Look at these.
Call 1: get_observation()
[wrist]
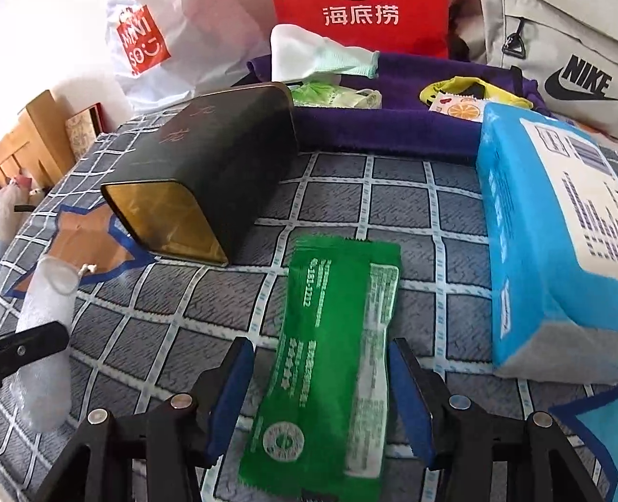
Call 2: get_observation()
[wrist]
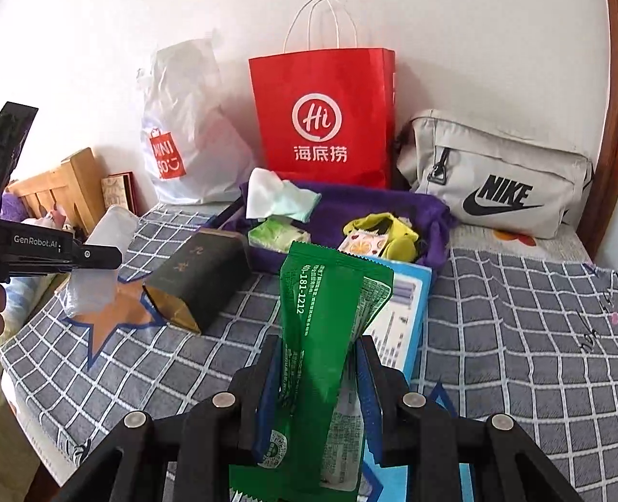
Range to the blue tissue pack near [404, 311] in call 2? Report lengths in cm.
That's 24.5 cm.
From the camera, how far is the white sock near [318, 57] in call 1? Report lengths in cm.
It's about 24.0 cm away.
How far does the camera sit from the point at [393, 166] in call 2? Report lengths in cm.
Roughly 51.2 cm from the viewpoint.
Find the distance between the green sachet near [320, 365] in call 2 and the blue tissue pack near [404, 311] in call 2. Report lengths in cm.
Looks like 15.8 cm.
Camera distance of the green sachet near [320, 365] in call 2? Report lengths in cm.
Around 10.9 cm.
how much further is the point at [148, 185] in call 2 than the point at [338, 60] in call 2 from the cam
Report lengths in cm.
About 43.8 cm further away.
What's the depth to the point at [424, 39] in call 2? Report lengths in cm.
Looks like 41.5 cm.
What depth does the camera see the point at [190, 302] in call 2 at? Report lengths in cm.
I'd estimate 28.8 cm.
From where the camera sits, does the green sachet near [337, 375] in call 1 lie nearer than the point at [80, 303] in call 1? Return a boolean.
true
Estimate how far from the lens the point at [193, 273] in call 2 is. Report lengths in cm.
Roughly 30.9 cm.
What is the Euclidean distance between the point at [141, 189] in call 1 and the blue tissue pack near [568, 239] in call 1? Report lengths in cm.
Approximately 18.4 cm.
